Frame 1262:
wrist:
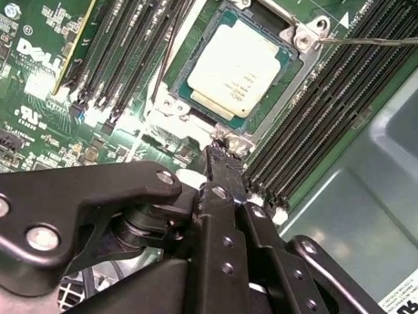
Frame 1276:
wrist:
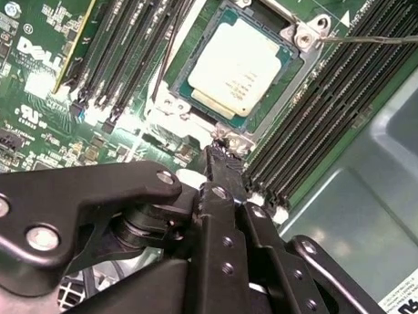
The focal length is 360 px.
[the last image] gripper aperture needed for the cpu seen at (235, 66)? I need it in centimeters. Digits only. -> 4.3
